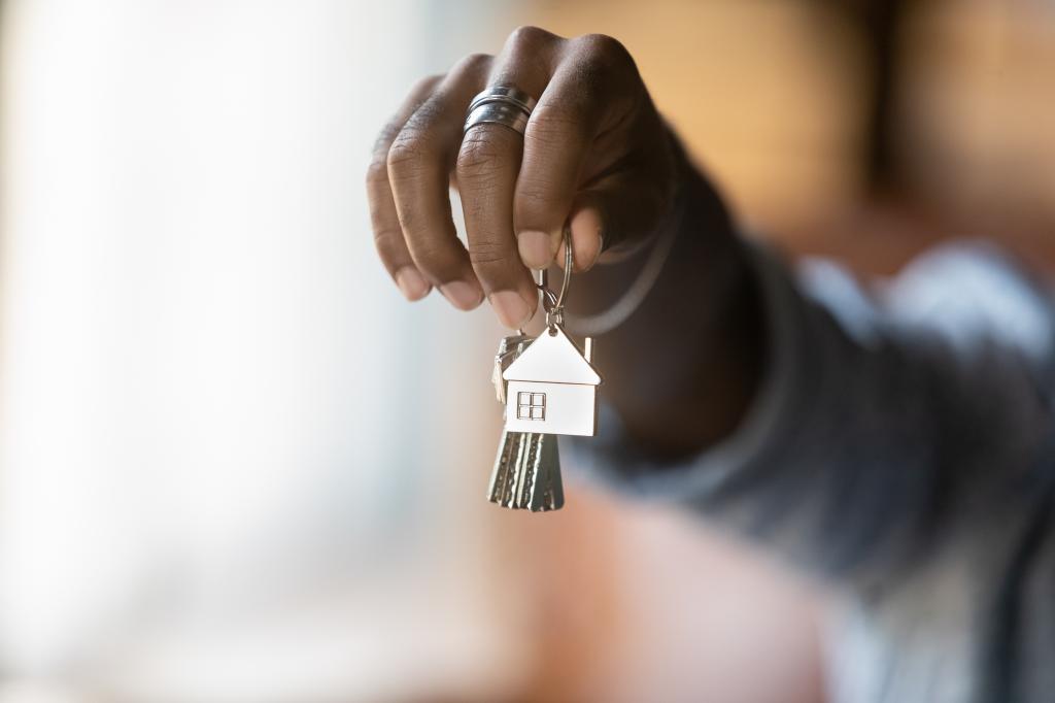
the house-shaped keychain near (553, 388) width across = 2.8 centimeters
the metal key ring near (547, 294) long side = 3.1 centimeters
depth to the metal key ring near (547, 294) = 46.4 centimeters
depth at the house-shaped keychain near (553, 388) = 44.5 centimeters
straight-line distance the house-shaped keychain near (553, 388) to the silver ring near (500, 108) = 8.3 centimeters
